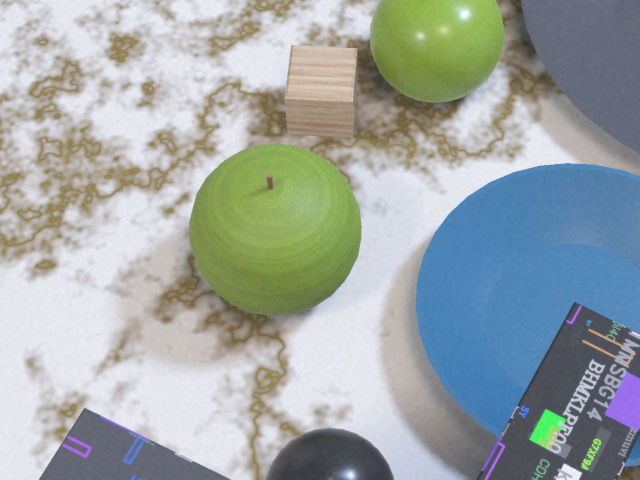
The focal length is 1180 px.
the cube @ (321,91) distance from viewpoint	60.1cm
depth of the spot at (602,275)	58.0cm
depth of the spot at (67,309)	58.3cm
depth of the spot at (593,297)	57.4cm
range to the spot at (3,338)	57.6cm
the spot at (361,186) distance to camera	61.4cm
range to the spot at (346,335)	57.2cm
